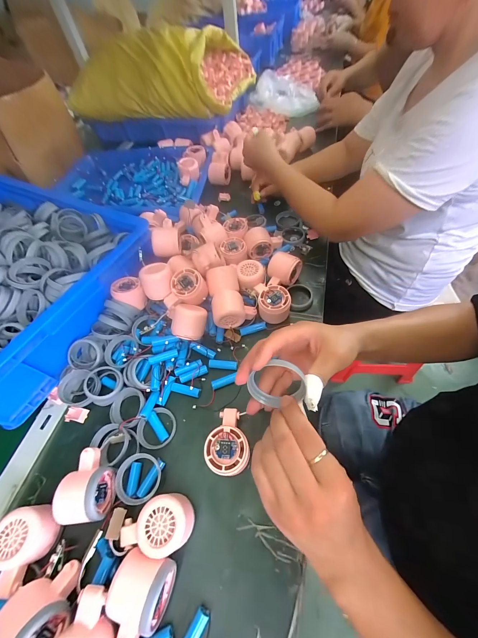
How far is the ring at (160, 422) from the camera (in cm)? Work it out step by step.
Opposite edges: (156, 407), (156, 450)
Physical size ≈ 6.6 cm
Apparent size = 450 − 407 = 43 px
Focal length ≈ 250 px
Distance from the camera = focal length × physical size ÷ apparent size = 250 × 6.6 ÷ 43 = 38.4 cm
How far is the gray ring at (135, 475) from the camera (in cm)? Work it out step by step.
Opposite edges: (139, 453), (139, 505)
Physical size ≈ 7.1 cm
Apparent size = 505 − 453 = 52 px
Distance from the camera = focal length × physical size ÷ apparent size = 250 × 7.1 ÷ 52 = 34.1 cm
